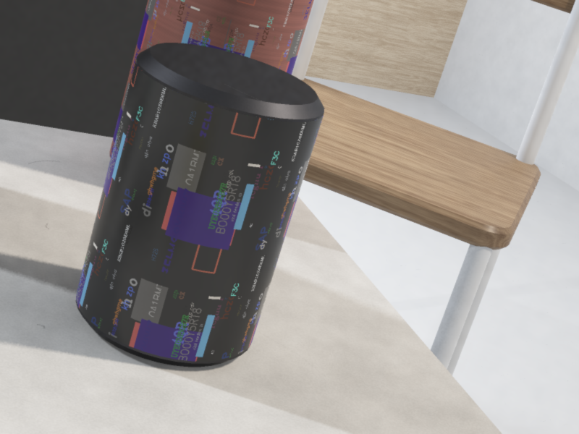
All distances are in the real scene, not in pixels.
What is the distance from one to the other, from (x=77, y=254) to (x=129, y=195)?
0.316 feet

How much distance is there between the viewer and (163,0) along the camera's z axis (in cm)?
59.0

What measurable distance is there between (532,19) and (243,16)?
3440mm

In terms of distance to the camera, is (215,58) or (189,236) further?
(215,58)

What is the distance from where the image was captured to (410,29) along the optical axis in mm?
4116

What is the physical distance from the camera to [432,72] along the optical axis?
4.241 meters

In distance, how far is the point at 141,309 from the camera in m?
0.439

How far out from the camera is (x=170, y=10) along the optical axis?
0.587 meters

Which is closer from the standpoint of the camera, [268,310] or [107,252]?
[107,252]

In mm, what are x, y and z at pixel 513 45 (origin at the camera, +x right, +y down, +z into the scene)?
(754, -579, 3941)

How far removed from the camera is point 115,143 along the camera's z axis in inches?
17.58

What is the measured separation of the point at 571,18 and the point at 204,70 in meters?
1.352

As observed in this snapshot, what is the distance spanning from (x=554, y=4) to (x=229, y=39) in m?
1.215

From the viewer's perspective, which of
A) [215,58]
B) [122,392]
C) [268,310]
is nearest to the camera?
[122,392]

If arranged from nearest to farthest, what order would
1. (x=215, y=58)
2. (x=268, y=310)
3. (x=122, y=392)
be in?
(x=122, y=392) < (x=215, y=58) < (x=268, y=310)

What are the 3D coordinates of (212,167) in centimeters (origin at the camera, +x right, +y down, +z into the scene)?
(-2.8, -1.8, 41.8)

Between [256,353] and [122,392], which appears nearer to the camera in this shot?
[122,392]

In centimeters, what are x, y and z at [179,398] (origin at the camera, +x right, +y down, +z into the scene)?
(-4.0, 6.7, 42.9)

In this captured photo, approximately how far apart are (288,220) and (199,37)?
16.4cm

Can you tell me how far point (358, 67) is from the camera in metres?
4.090

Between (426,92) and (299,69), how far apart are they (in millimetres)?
2497

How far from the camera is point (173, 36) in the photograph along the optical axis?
588 mm

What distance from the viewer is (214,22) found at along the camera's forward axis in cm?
57.8
